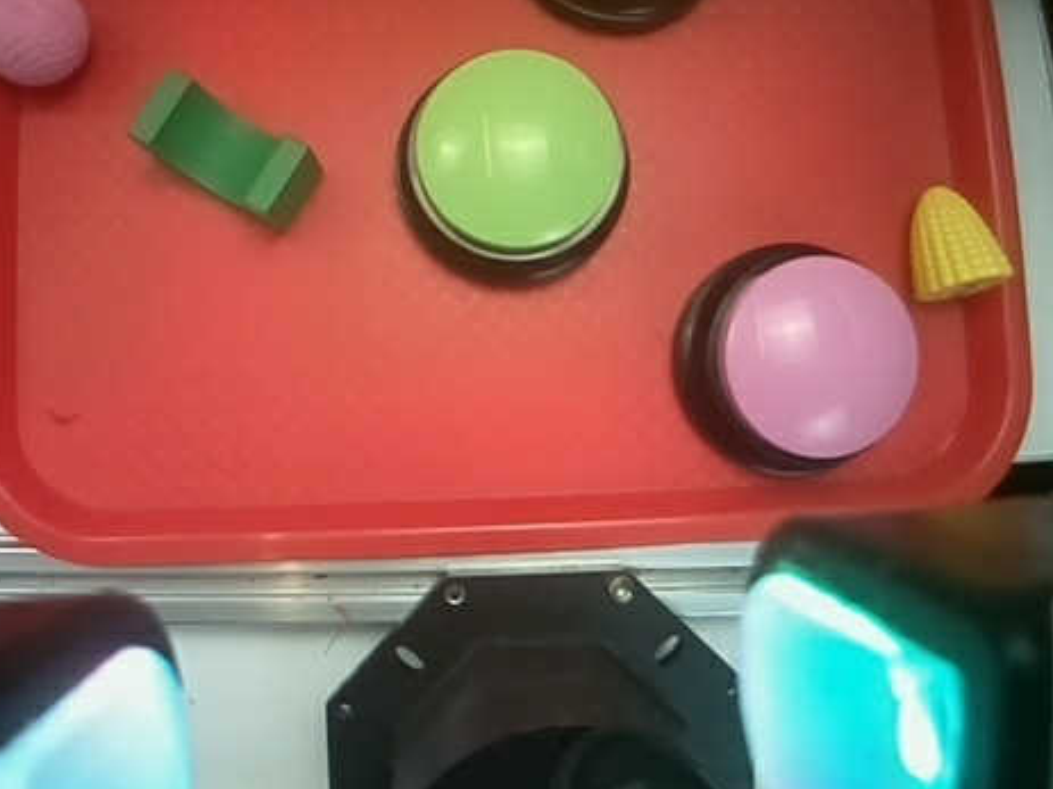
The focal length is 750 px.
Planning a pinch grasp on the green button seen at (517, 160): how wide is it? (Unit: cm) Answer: Around 7.7 cm, I'd say.
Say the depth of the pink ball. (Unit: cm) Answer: Its depth is about 25.8 cm.
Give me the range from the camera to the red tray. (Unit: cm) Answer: Estimated at 28.6 cm.
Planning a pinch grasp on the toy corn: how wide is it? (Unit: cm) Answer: Best guess: 2.9 cm.
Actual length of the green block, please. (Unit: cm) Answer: It comes to about 6.4 cm.
